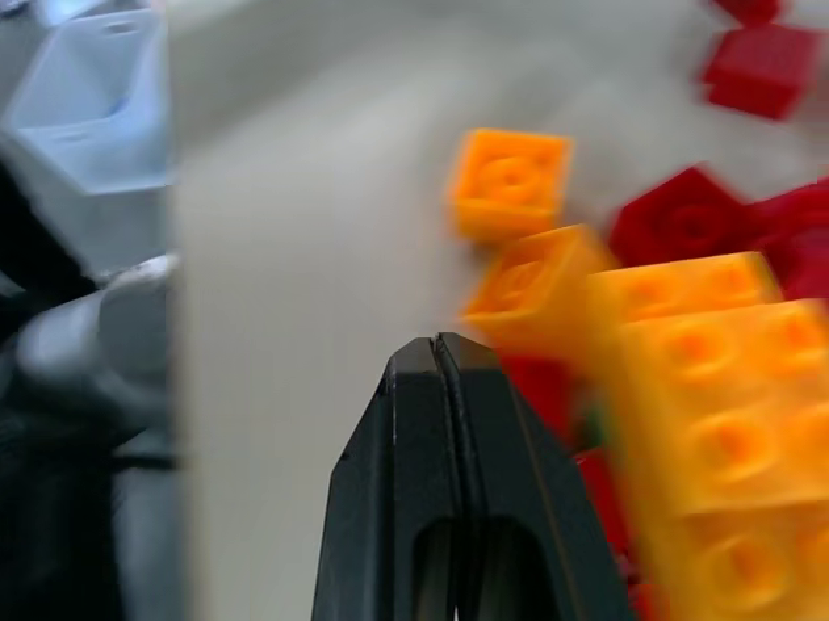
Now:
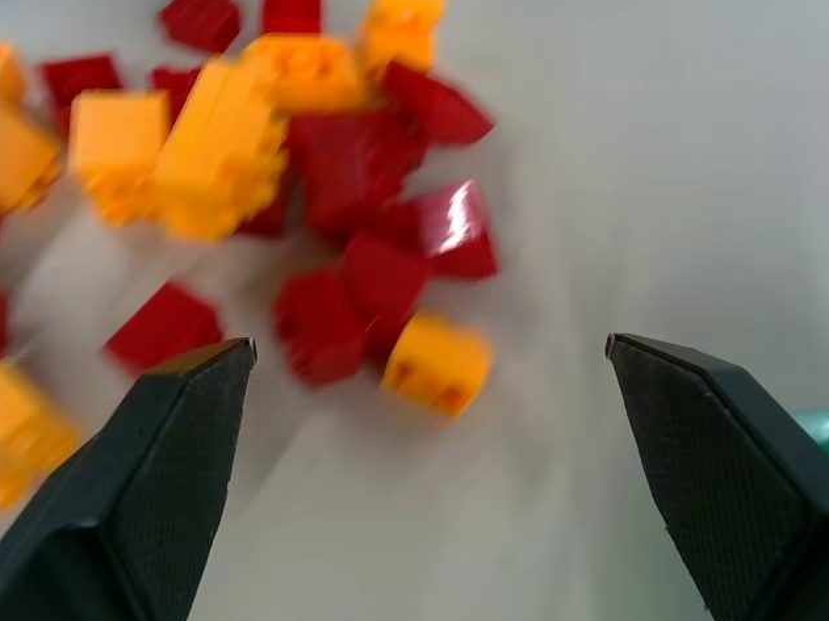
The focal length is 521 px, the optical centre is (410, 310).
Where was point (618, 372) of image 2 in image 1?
on the gripper
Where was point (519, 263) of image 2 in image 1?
out of view
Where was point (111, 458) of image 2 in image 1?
on the gripper
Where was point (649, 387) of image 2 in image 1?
on the gripper
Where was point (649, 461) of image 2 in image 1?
on the gripper
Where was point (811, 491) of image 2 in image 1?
on the gripper
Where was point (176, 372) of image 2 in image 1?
on the gripper
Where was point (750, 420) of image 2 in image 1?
on the gripper
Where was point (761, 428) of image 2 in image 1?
on the gripper
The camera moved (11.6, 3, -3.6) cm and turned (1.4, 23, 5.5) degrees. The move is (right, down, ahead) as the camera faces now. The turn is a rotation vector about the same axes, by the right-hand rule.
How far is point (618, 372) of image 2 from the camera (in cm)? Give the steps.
Match in image 1: it moves with the camera, so can't triangulate
Depth by eye: about 10.3 cm
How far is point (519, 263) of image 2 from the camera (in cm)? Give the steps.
Match in image 1: out of view, so can't triangulate
Depth by eye: about 19.1 cm
